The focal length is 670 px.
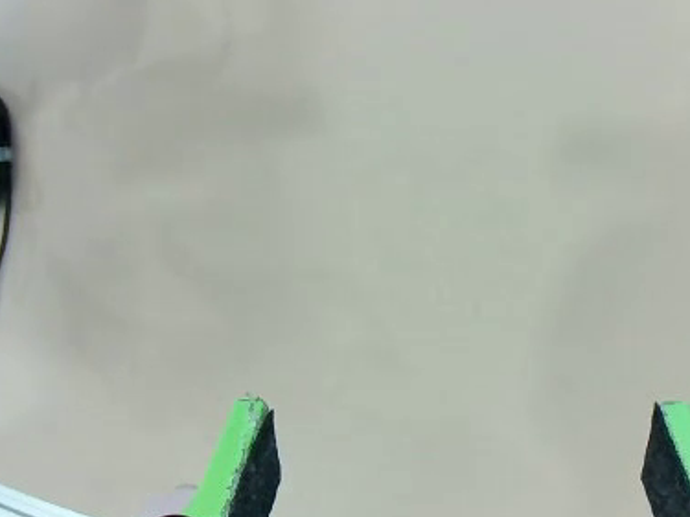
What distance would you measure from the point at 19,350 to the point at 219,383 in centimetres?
17.5

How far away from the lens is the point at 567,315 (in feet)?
1.288

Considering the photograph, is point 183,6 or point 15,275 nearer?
point 183,6

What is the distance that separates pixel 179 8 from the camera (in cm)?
44.9

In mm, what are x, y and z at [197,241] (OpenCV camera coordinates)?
(-99, -11, 444)

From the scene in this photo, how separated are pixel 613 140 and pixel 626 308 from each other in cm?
10.5

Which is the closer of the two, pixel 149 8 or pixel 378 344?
pixel 378 344

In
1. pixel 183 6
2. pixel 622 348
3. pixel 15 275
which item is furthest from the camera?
pixel 15 275

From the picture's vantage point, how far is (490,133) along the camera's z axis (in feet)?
1.322

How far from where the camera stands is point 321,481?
1.398ft

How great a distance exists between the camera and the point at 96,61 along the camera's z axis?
1.522 feet

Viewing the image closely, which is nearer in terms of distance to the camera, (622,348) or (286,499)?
(622,348)

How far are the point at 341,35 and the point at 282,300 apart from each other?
0.579ft

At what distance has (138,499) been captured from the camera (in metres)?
0.455

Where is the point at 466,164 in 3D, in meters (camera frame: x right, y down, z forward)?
(0.074, -0.058, 0.406)

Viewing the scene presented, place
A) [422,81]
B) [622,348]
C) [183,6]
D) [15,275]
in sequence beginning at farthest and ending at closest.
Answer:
1. [15,275]
2. [183,6]
3. [422,81]
4. [622,348]

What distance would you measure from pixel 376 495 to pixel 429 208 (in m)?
0.189

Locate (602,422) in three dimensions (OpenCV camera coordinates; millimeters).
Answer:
(158, 104, 388)

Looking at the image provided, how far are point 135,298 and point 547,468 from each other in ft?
0.979

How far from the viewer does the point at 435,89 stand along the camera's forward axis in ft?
1.345

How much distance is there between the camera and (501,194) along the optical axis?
15.80 inches

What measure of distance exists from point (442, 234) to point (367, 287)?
5.8cm

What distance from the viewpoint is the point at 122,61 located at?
1.505 feet
